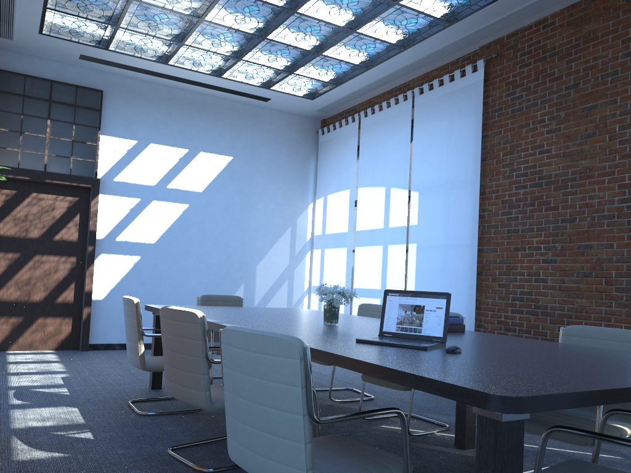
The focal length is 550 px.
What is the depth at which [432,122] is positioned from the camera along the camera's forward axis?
23.0 ft

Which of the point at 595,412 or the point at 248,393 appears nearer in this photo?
the point at 248,393

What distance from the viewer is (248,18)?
19.9 feet

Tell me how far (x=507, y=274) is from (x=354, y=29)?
3.25m

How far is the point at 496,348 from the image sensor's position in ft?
9.36

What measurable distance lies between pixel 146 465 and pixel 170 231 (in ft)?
18.1

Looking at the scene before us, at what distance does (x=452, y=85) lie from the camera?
6716 millimetres

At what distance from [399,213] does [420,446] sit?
4131mm

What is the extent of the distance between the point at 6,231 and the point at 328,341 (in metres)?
6.18

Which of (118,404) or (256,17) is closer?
(118,404)

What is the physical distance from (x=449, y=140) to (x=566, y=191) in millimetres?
1772

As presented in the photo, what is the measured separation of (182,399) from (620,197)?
4.10m

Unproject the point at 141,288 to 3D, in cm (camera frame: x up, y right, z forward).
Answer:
(-45, -258, 809)

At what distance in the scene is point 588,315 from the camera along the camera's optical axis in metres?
5.06

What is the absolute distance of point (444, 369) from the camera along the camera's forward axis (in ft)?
6.60

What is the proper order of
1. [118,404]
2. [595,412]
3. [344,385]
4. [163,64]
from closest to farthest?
[595,412]
[118,404]
[344,385]
[163,64]

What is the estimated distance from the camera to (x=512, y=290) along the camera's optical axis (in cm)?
582

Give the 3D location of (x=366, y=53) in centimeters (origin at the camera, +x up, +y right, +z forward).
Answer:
(257, 64, 684)

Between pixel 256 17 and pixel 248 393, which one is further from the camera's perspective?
pixel 256 17

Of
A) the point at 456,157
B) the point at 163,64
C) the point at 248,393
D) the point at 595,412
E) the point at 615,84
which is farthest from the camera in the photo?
the point at 163,64

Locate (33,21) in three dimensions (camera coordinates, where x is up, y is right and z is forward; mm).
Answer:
(2773, -3305, 6401)

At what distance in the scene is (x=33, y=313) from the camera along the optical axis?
743cm

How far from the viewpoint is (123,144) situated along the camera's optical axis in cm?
799
